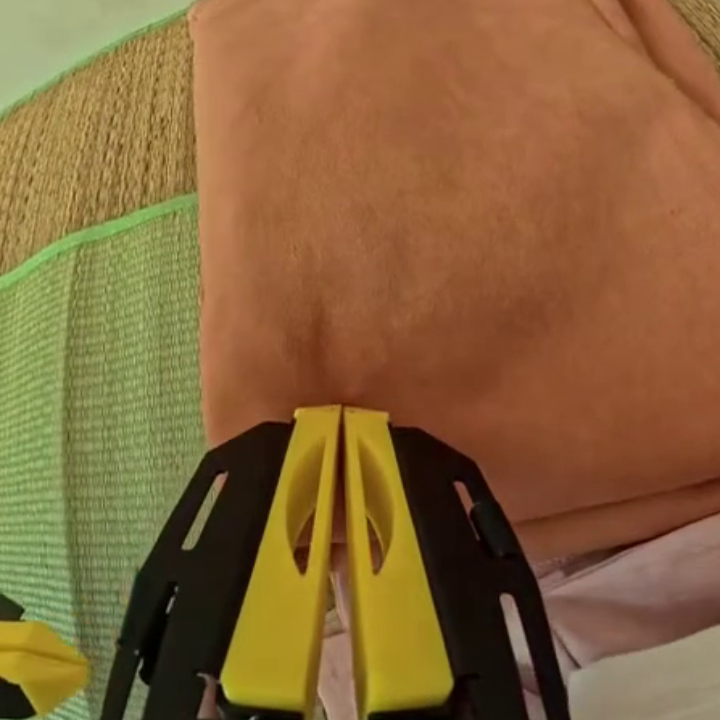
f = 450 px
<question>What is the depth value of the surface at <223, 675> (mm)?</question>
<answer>Somewhere near 53 mm.</answer>
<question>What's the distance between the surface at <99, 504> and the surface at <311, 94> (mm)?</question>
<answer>The distance is about 239 mm.</answer>
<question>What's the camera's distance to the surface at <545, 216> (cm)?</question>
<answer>Close to 14.5 cm.</answer>
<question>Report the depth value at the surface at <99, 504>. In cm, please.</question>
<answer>The surface at <99, 504> sits about 22.4 cm away.</answer>
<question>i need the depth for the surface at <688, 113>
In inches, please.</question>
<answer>Around 5.8 in.</answer>
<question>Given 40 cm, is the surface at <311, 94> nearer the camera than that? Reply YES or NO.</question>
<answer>YES</answer>
